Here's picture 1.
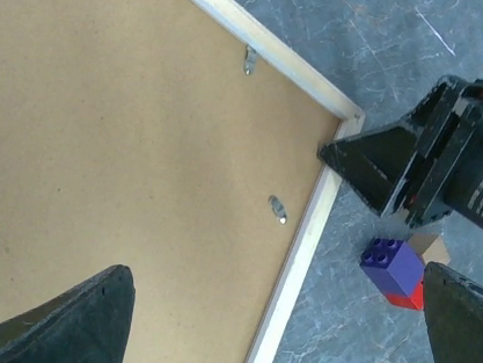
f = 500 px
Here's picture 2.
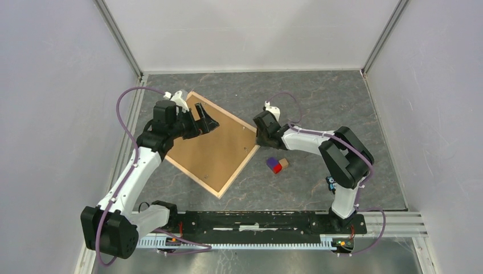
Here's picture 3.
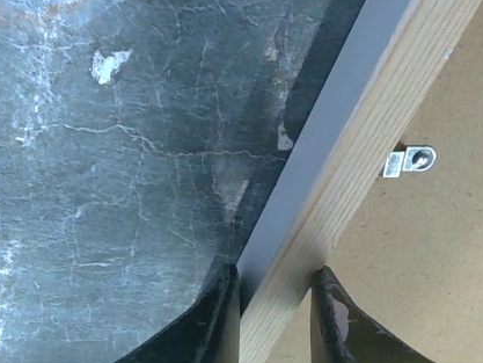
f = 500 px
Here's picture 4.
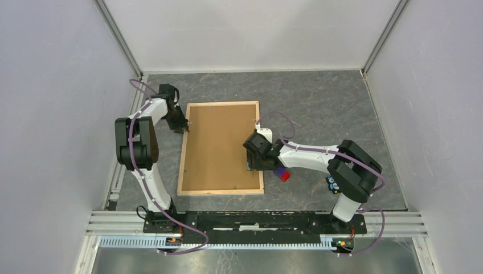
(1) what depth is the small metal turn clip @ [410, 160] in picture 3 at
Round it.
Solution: about 13 centimeters
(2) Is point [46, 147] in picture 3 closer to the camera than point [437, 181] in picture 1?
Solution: yes
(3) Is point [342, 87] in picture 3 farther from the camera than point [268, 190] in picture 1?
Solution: no
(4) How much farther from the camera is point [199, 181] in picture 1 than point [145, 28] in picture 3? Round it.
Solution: 22 centimeters
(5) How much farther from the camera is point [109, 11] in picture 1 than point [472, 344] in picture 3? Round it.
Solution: 13 centimeters
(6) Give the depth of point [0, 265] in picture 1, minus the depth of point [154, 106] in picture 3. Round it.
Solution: 15 centimeters
